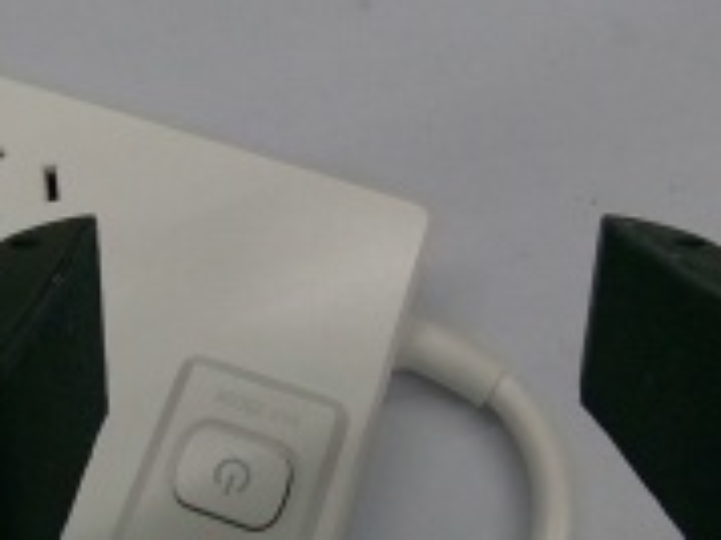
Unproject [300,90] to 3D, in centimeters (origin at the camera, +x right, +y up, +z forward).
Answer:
(-1.4, 4.2, 20.4)

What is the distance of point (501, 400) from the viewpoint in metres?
0.17

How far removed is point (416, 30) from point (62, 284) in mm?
146

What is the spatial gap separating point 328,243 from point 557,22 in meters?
0.10

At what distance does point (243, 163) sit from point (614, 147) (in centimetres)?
8.9

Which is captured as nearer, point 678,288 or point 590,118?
point 678,288

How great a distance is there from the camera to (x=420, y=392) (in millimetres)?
174

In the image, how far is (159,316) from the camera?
150 millimetres

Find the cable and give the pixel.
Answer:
(549, 501)

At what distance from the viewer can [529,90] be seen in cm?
21.0

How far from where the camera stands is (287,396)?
0.475 feet

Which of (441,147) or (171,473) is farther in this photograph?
(441,147)

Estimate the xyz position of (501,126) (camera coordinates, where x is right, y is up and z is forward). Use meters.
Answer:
(0.032, 0.033, 0.204)

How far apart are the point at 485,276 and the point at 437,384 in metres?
0.03

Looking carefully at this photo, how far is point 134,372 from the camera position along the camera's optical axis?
14.6cm

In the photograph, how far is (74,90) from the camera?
0.652ft

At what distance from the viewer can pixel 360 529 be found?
16.2 cm

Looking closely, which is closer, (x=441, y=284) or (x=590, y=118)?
(x=441, y=284)
